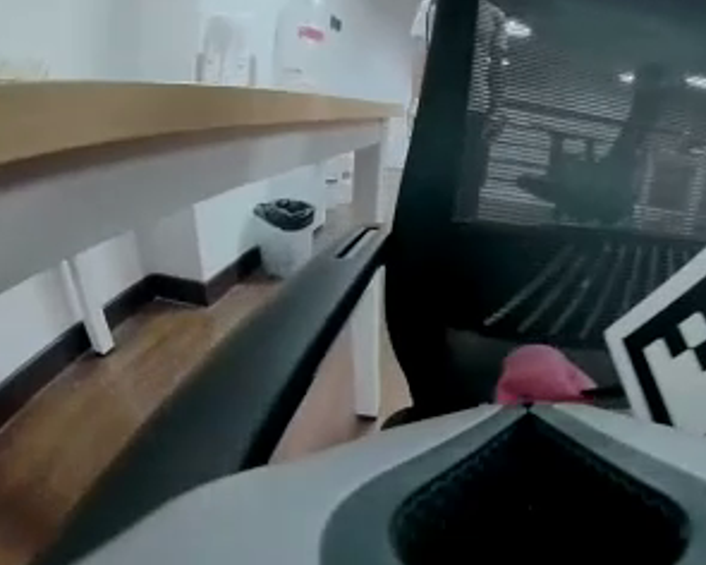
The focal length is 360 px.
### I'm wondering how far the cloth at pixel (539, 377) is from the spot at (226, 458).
0.197 meters

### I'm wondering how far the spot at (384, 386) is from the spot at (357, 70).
3.005 meters

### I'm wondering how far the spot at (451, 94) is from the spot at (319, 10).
2.016 meters

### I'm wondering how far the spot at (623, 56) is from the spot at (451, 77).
0.176 meters

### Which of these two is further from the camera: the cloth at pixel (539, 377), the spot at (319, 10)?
The spot at (319, 10)

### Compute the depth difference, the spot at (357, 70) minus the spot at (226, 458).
3.001 meters

